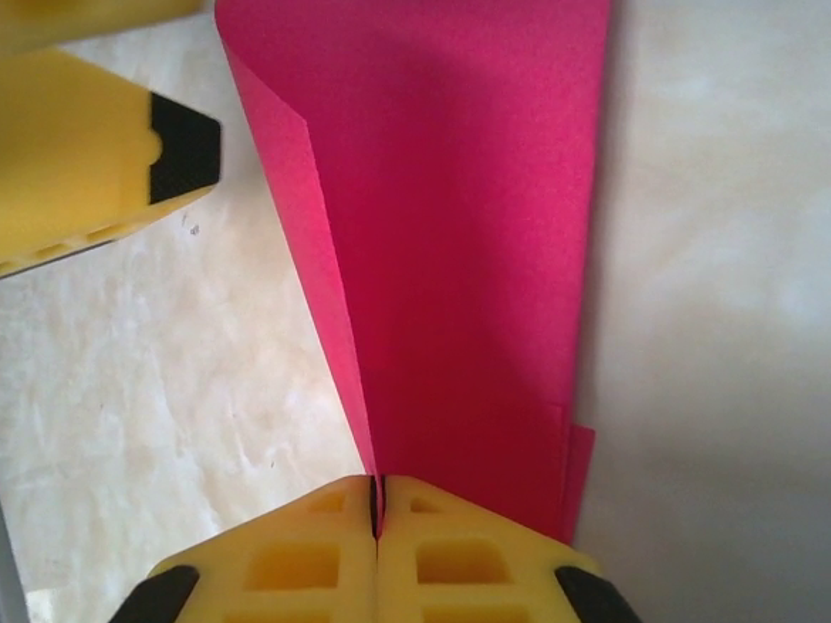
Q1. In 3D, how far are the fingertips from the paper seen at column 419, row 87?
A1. 8 centimeters

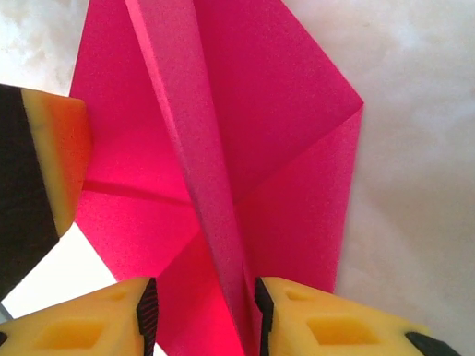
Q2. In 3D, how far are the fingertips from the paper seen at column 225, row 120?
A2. 5 centimeters

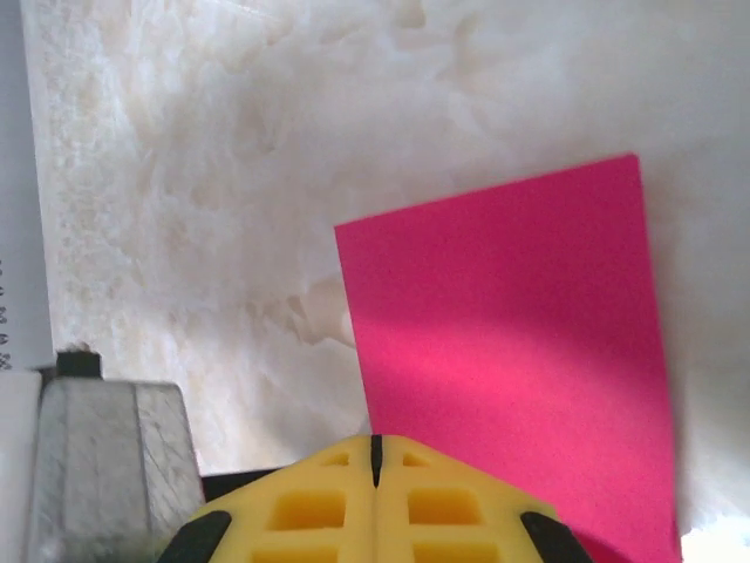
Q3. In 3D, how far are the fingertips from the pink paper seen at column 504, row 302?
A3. 6 centimeters

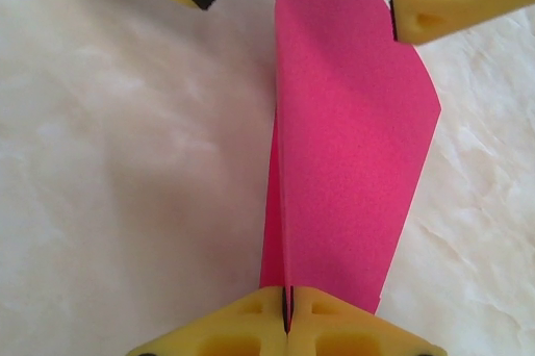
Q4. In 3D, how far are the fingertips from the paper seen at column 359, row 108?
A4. 10 centimeters

